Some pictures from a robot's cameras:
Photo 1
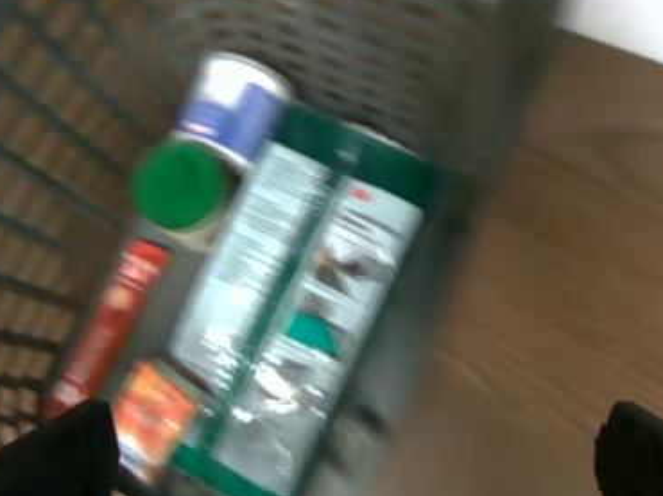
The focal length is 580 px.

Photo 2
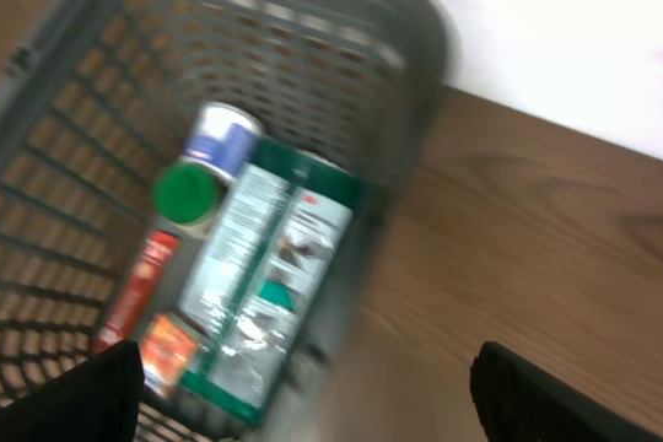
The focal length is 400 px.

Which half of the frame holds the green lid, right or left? left
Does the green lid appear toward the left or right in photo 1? left
